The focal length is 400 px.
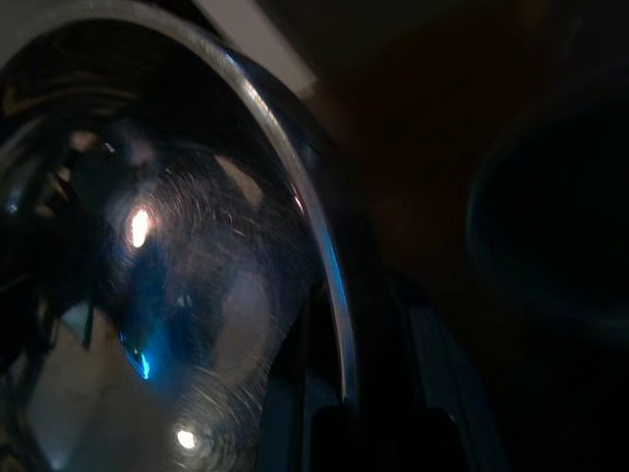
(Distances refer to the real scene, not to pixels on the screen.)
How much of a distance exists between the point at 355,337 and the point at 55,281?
0.17 meters

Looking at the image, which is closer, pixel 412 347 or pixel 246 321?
pixel 412 347

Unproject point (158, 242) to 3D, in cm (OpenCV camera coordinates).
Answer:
(-5.9, 0.5, 15.6)

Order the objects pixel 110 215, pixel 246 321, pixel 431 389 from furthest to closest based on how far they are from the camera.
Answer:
pixel 110 215 > pixel 246 321 > pixel 431 389

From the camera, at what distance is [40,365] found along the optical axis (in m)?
0.18

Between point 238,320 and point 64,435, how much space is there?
112 millimetres

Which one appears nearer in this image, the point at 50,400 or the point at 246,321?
the point at 246,321

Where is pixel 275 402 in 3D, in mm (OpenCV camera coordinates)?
(-6, 31, 71)

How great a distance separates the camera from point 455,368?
0.231 feet

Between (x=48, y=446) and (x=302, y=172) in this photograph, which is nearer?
(x=302, y=172)

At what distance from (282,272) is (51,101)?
4.67 inches

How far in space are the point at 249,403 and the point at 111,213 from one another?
0.10 metres

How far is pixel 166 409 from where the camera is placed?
0.16m

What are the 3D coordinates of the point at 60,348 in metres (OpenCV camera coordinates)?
(-0.115, 0.055, 0.183)

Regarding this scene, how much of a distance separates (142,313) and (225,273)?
0.05m

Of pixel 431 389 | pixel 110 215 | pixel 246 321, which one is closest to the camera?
pixel 431 389

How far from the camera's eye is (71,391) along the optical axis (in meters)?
0.18

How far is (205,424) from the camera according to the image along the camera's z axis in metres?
0.14

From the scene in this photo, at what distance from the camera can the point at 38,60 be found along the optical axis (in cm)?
14.2

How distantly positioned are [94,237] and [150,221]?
1.40 inches

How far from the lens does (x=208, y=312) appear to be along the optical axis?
0.463 feet

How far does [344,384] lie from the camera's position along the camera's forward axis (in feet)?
0.23

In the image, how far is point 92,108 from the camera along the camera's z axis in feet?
0.52
